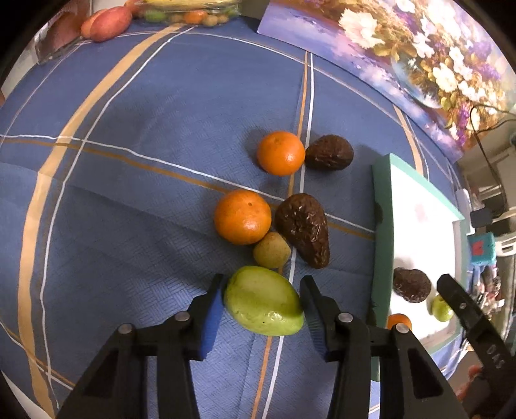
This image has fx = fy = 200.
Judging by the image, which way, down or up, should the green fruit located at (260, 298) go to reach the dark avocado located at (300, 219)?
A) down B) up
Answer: B) up
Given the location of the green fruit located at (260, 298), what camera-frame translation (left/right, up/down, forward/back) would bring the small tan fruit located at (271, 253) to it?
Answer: Left by 0.006 m, down by 0.020 m, back by 0.023 m
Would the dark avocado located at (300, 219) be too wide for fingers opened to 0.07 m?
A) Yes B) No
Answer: B) No
